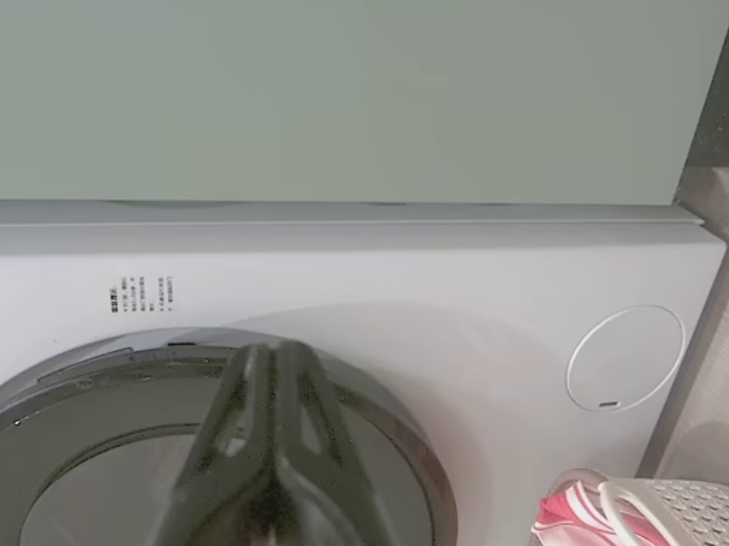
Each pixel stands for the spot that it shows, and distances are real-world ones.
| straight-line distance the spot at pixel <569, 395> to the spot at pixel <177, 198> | 40.5 centimeters |
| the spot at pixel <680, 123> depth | 59.0 centimeters |
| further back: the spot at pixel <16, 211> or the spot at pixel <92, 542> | the spot at pixel <92, 542> |
